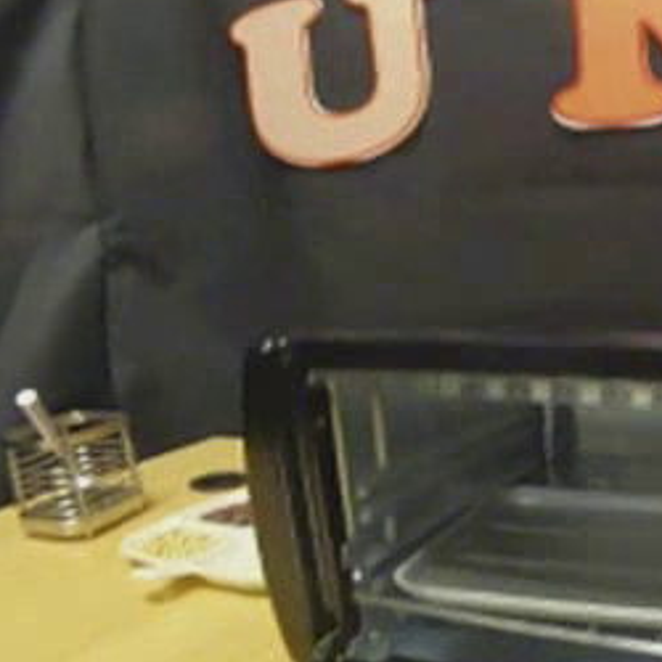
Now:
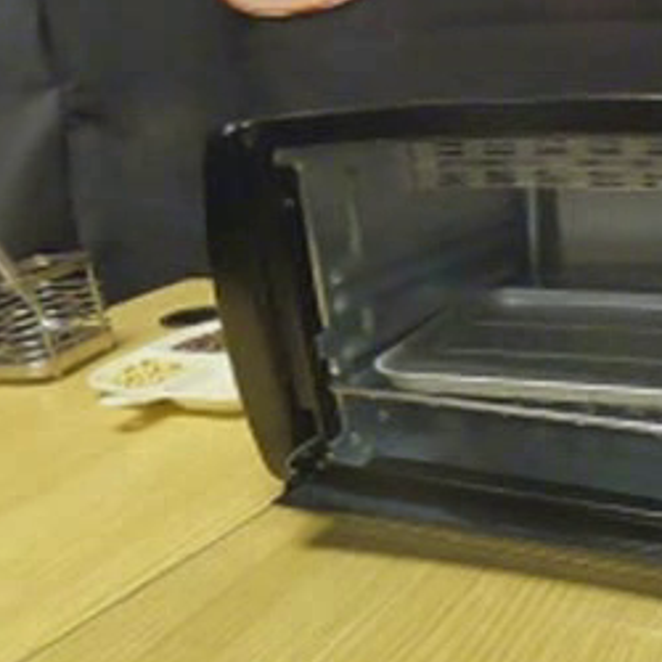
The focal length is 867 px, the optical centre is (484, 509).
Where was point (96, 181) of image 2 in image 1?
[133, 326]
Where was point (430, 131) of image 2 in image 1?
[453, 364]
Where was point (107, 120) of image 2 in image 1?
[146, 262]
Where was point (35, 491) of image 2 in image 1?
[69, 648]
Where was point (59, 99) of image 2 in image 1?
[100, 235]
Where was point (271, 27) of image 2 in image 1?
[307, 178]
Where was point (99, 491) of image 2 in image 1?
[131, 654]
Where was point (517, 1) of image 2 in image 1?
[542, 161]
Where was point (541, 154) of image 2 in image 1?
[551, 385]
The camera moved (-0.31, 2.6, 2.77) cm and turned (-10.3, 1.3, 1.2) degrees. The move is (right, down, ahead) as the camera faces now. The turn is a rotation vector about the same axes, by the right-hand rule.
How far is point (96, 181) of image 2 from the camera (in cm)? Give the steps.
Same point in image 1: (133, 326)
Lens distortion: too large to triangulate
Depth ≈ 107.0 cm
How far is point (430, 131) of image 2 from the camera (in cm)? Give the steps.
Same point in image 1: (453, 364)
Lens distortion: too large to triangulate
Depth ≈ 24.0 cm
